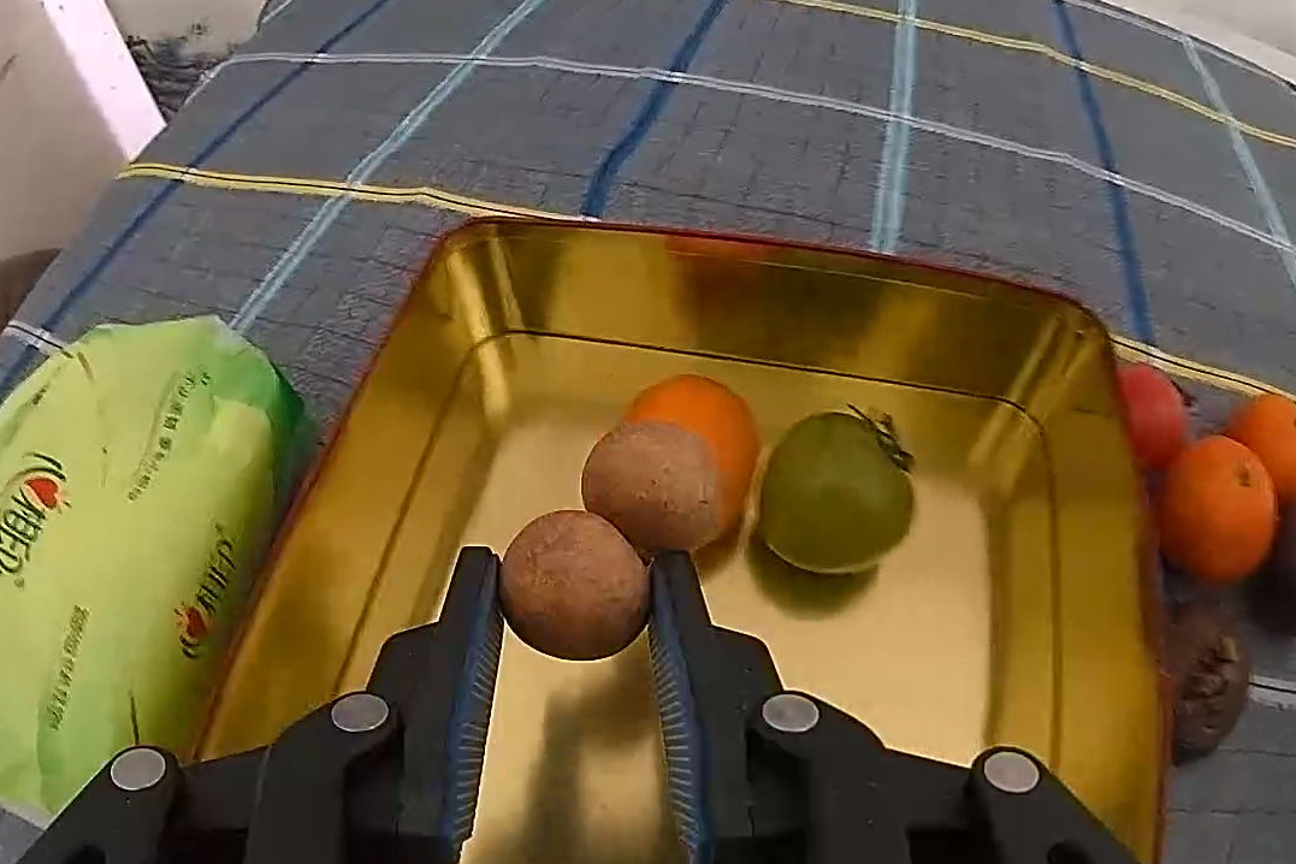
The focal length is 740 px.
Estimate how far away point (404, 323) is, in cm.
17.4
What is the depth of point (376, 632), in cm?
17.4
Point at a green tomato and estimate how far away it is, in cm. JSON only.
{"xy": [835, 492], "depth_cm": 15.5}
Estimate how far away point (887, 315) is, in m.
0.181
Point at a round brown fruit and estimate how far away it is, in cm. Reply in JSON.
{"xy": [575, 583], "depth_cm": 10.8}
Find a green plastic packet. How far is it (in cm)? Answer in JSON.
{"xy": [101, 552], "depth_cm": 14.2}
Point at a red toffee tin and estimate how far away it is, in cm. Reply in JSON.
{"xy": [1040, 625], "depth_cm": 15.4}
